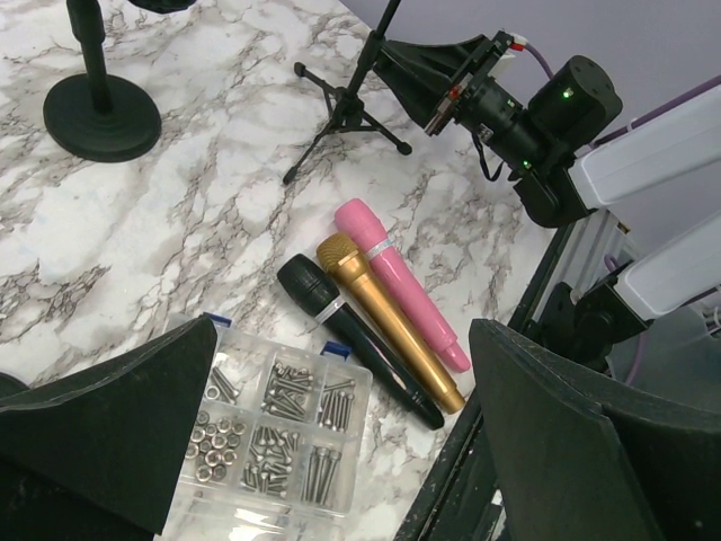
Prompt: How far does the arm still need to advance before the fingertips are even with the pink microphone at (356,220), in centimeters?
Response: 28.9 cm.

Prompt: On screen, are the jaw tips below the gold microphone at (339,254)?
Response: Yes.

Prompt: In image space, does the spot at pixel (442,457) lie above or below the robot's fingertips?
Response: Below.

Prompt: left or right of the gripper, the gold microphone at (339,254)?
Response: Left.

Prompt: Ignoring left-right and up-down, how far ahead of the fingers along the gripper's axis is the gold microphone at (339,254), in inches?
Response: 9.4 in.

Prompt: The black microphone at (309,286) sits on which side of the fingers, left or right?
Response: Left.

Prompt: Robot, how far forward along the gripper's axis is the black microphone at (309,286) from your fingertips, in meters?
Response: 0.197 m.

